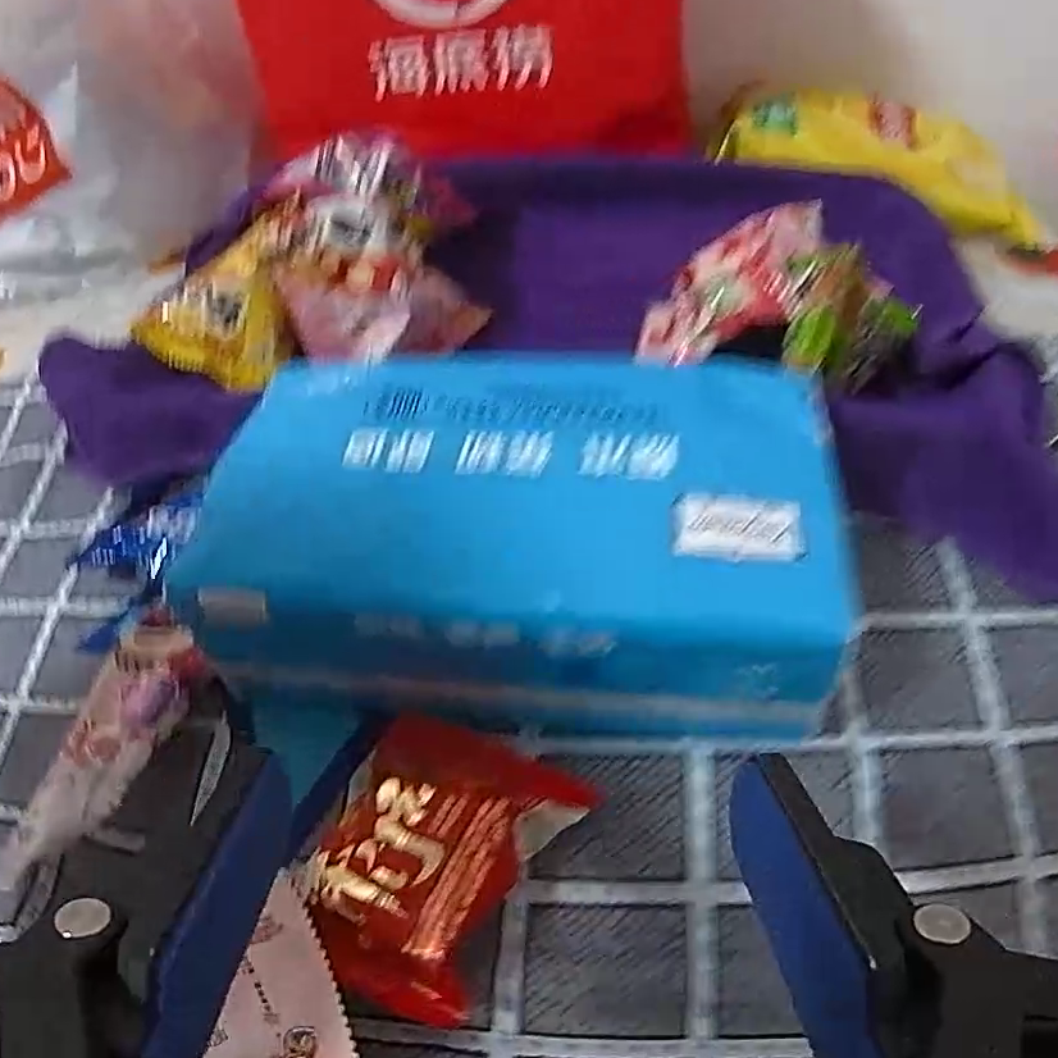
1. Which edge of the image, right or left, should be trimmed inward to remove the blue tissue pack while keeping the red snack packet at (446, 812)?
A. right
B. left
A
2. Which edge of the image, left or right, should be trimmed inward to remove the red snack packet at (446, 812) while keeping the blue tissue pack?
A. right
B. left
B
